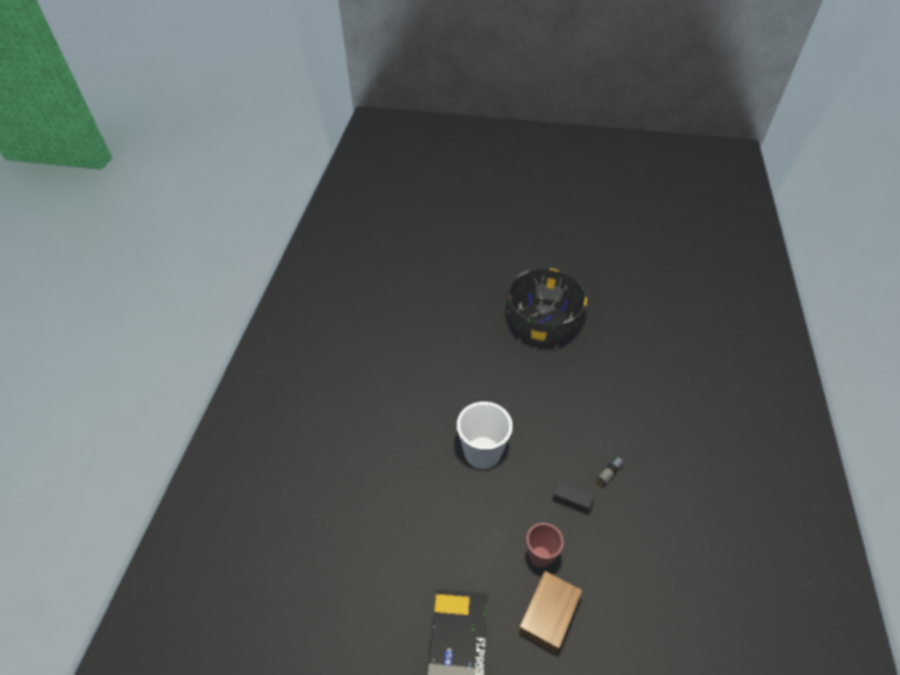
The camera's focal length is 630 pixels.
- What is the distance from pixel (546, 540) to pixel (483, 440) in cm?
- 17.8 centimeters.
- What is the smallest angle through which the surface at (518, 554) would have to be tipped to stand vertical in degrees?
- 90 degrees.
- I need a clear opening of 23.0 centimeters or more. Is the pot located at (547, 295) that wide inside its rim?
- Nope.
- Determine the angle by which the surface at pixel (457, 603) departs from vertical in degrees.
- 77 degrees.
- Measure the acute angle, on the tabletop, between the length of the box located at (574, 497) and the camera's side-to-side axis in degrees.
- 24 degrees.
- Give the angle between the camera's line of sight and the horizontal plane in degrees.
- 50 degrees.
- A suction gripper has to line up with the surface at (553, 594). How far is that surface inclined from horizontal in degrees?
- 0 degrees.
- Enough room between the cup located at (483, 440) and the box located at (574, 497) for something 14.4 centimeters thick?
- Nope.
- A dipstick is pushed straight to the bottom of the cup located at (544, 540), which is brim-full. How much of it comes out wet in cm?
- 5.3 centimeters.
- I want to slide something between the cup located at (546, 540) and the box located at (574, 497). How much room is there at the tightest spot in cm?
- 6.2 centimeters.
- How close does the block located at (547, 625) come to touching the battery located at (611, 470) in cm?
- 15.7 centimeters.
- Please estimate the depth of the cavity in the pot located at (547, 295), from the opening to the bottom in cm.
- 7.7 centimeters.
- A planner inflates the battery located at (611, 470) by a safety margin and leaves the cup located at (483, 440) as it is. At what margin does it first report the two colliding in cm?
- 13.7 centimeters.
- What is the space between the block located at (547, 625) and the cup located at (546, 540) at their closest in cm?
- 0.8 centimeters.
